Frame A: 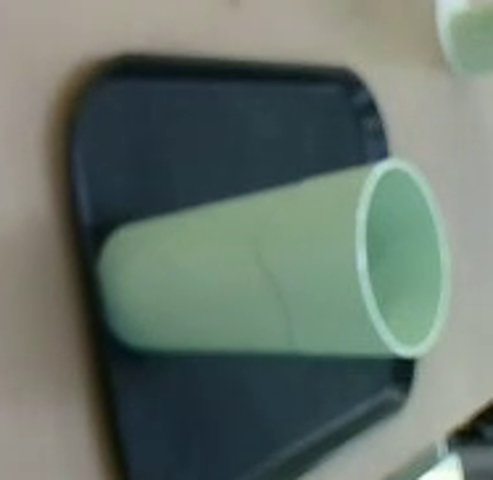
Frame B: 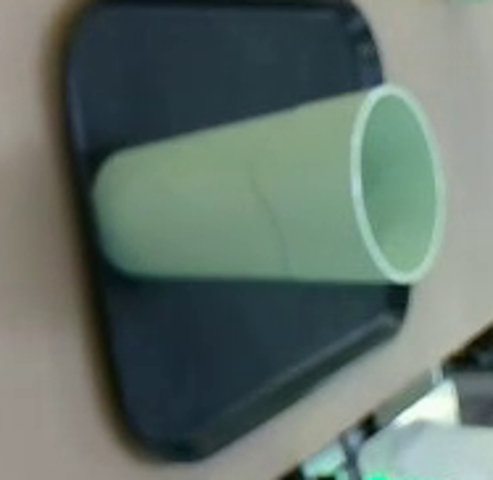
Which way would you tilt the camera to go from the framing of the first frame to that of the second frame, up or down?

down

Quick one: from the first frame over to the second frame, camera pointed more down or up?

down

